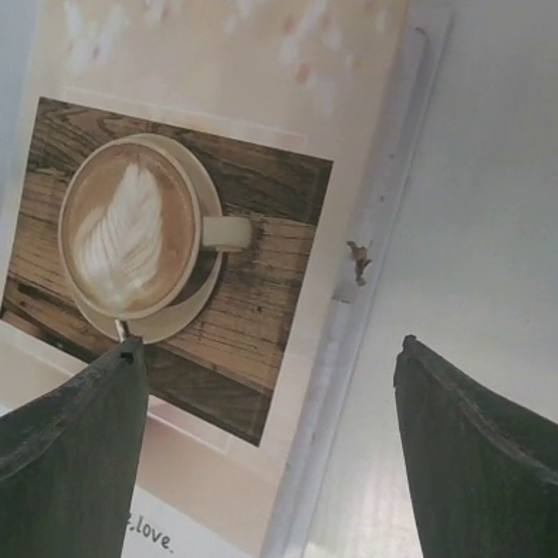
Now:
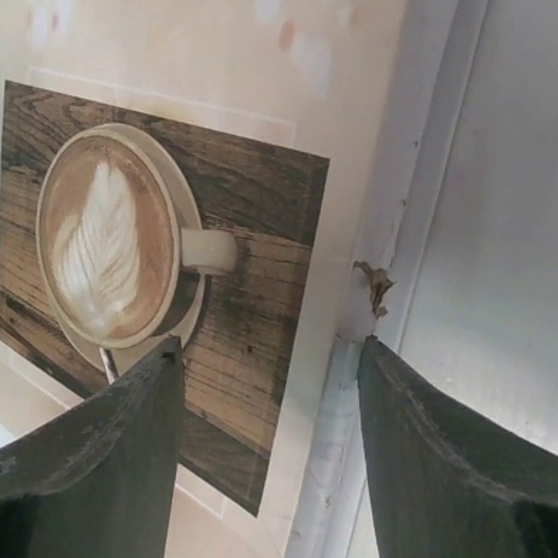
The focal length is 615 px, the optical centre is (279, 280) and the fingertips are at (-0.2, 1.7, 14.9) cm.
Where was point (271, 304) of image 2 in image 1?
[280, 272]
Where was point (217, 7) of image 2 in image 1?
[247, 50]
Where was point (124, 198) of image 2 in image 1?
[151, 193]
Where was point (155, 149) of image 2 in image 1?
[184, 154]
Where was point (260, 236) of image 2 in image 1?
[273, 219]
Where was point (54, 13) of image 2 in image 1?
[96, 46]
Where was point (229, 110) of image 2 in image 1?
[252, 125]
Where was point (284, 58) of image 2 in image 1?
[300, 89]
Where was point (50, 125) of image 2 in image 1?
[83, 134]
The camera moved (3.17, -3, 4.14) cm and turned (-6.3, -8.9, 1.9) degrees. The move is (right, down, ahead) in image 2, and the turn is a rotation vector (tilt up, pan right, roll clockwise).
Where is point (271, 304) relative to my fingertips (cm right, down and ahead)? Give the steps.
In image 1: (280, 272)
Lens distortion: small
With the camera's turn undone = (280, 272) rotated by (6.3, 8.9, -1.9) degrees = (375, 202)
Shift in x = 375 - 271 = 104 px
Pixels from centre = 375 - 279 = 96 px
Depth = (focal length · move right - pixels from centre · move ahead) / shift = (615 · 3.17 - 96 · 4.14) / 104 = (1949.55 - 397.44) / 104 = 1552.11 / 104 = 14.9 cm
Right of the camera = (x - centre x) · depth / focal length = (271 - 279) · 14.9 / 615 = -0.2 cm
Down from the camera = (y - centre y) · depth / focal length = (304 - 280) · 14.9 / 615 = 0.6 cm
From the fingertips = (right, down, depth) - fingertips = (-0.2, 0.6, 14.9) - (-0.2, 1.7, 14.9) = (0.0, -1.1, 0.0) cm
Between the fingers? maybe
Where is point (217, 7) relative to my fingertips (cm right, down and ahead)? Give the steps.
In image 1: (247, 50)
Lens distortion: small
With the camera's turn undone = (247, 50) rotated by (6.3, 8.9, -1.9) degrees = (334, -32)
Shift in x = 334 - 217 = 117 px
Pixels from centre = 334 - 279 = 55 px
Depth = (focal length · move right - pixels from centre · move ahead) / shift = (615 · 3.17 - 55 · 4.14) / 117 = (1949.55 - 227.7) / 117 = 1721.85 / 117 = 14.7 cm
Right of the camera = (x - centre x) · depth / focal length = (217 - 279) · 14.7 / 615 = -1.5 cm
Down from the camera = (y - centre y) · depth / focal length = (7 - 280) · 14.7 / 615 = -6.5 cm
From the fingertips = (right, down, depth) - fingertips = (-1.5, -6.5, 14.7) - (-0.2, 1.7, 14.9) = (-1.3, -8.2, -0.2) cm
Between the fingers? no
